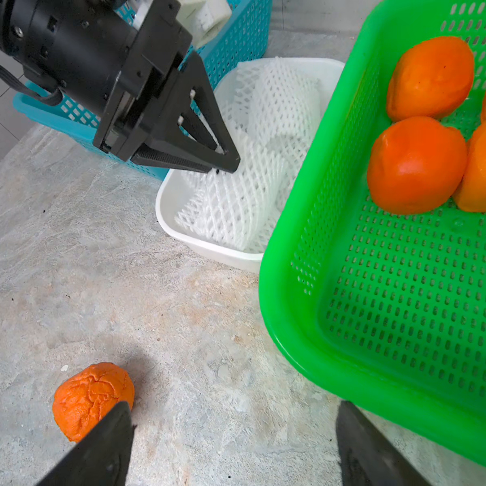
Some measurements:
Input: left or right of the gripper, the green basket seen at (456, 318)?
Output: My answer: right.
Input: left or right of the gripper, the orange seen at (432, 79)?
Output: My answer: right.
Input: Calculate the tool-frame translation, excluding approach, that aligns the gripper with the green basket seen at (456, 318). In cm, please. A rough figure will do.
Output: It's 19 cm to the right and 6 cm down in the gripper's frame.
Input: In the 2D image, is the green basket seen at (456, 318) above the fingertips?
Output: Yes.
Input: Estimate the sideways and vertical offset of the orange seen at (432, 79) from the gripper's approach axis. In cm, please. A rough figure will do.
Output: The in-plane displacement from the gripper axis to the orange seen at (432, 79) amounts to 19 cm to the right and 11 cm up.
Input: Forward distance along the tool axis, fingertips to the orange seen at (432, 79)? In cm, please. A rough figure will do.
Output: About 25 cm, forward only.
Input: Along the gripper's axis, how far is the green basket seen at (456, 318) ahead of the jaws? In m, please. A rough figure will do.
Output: Roughly 0.13 m ahead of the tips.
